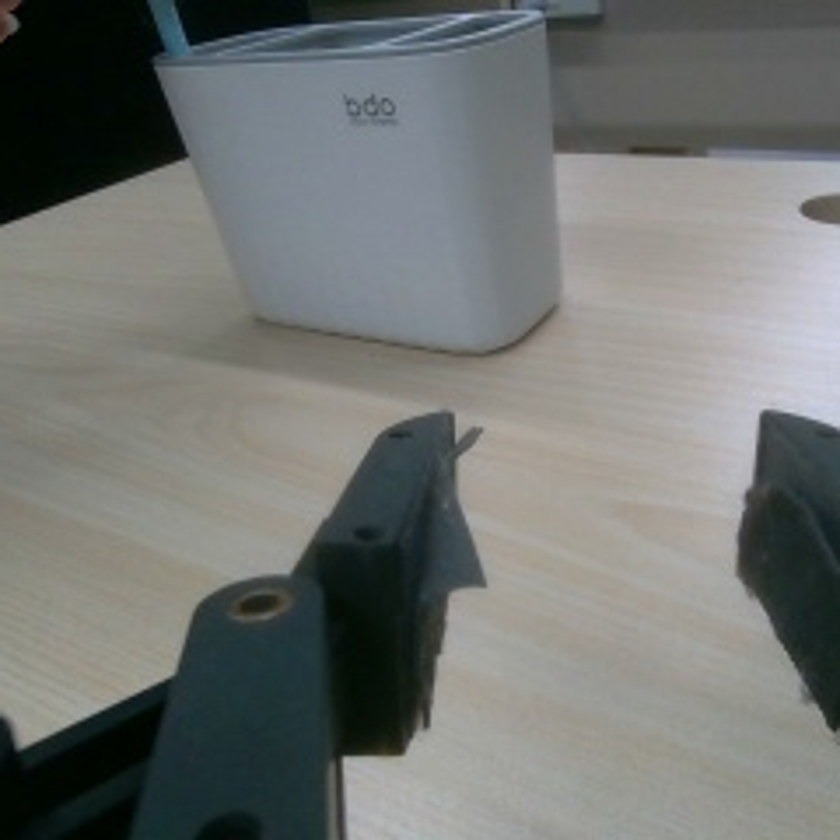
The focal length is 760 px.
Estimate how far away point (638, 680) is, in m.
0.17
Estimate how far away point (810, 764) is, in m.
0.15
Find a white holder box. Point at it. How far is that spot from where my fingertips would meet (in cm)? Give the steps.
Where the fingertips would meet: at (597, 478), depth ≈ 11.2 cm
White holder box: at (365, 131), depth ≈ 25.5 cm
Forward = object depth − fingertip depth = 25.5 − 11.2 = 14.3 cm
Right of the fingertips ≈ -6.6 cm
Down from the fingertips ≈ -10.6 cm
Total distance = √(forward² + right² + down²) = √(14.3² + (-6.6)² + (-10.6)²) = 19.0 cm
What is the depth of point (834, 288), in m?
0.32
